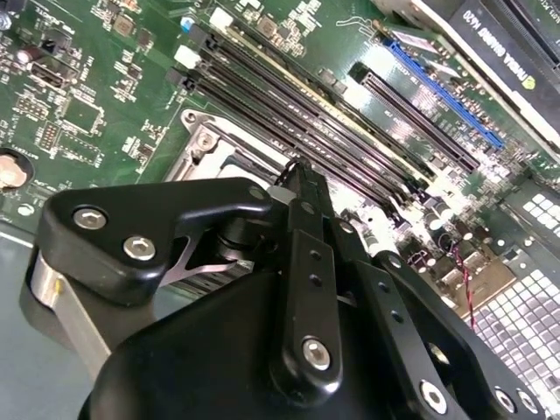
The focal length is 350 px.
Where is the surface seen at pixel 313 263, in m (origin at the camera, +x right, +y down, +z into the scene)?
(0.009, 0.015, 0.091)

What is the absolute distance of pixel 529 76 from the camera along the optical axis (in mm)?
110

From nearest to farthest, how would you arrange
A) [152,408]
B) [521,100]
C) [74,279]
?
[152,408]
[74,279]
[521,100]

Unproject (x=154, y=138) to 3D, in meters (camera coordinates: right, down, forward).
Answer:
(-0.066, -0.037, 0.184)

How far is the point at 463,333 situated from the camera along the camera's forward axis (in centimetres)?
9.6

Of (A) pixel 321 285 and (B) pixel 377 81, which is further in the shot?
(B) pixel 377 81

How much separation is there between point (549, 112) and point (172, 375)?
0.138m

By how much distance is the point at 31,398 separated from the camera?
30.3 cm

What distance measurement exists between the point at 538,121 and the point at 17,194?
9.94 inches

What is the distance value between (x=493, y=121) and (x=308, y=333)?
13.0 cm

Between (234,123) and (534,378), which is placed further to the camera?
(534,378)

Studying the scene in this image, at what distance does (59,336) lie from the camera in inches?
3.22

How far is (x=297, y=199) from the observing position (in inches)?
4.94

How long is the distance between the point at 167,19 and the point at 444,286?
231mm

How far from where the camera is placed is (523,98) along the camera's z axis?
4.46 inches

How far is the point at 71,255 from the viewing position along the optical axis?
2.75 inches

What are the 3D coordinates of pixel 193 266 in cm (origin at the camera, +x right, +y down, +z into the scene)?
(-2.6, 1.8, 10.6)

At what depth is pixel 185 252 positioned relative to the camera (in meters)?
0.099

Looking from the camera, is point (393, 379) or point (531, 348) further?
point (531, 348)

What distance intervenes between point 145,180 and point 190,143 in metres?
0.038

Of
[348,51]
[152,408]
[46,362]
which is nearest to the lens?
[152,408]

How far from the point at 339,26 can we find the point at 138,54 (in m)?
0.095

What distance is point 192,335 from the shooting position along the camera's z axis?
65 millimetres
